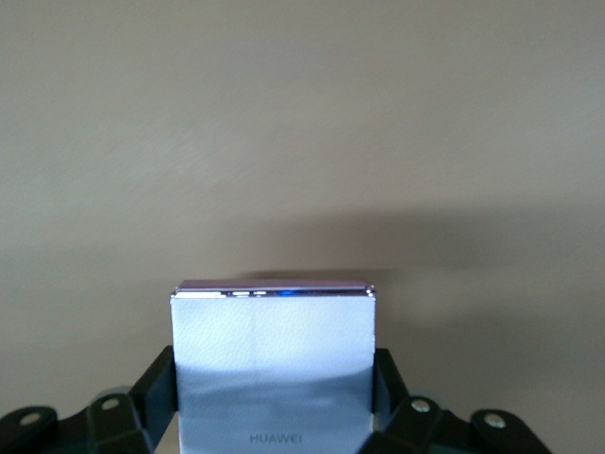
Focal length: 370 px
Along the viewing direction, how far away is the surface at (43,124)? [inches] Return JSON. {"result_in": 7.1}
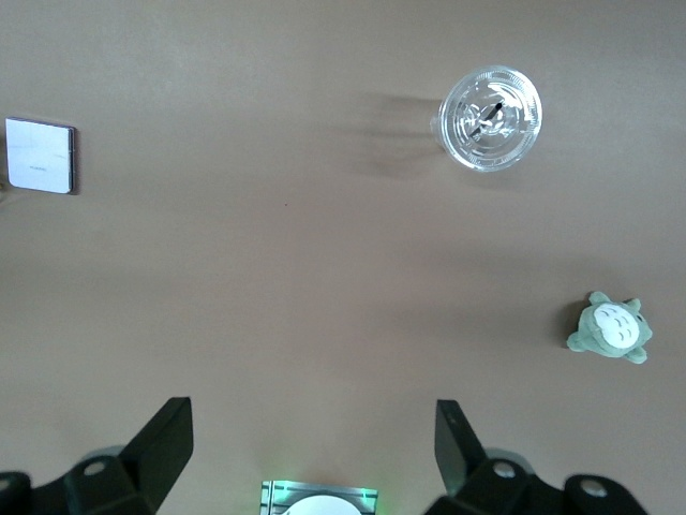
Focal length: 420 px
Along the viewing direction, how far away is the phone located at (41,156)? [inches] Return JSON. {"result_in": 20.5}
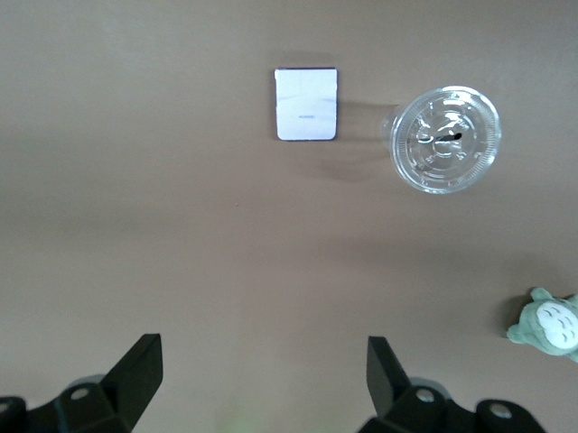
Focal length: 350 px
Along the viewing direction, how far away is the grey-green plush located at (546,325)? [inches] Return JSON. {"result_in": 18.9}
